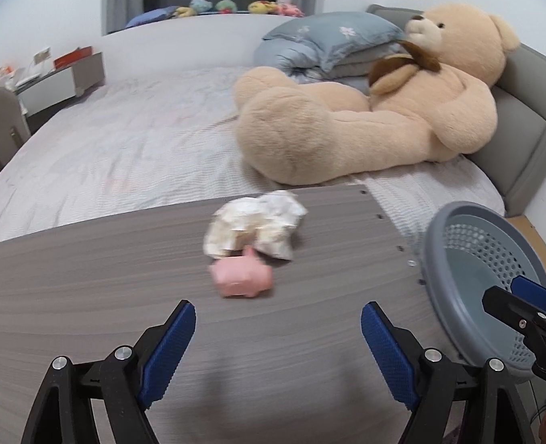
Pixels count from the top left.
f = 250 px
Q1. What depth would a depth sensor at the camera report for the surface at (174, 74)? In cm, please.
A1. 123.2

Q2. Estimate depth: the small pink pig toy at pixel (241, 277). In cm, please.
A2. 18.0

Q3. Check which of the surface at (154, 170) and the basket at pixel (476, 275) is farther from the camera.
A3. surface at (154, 170)

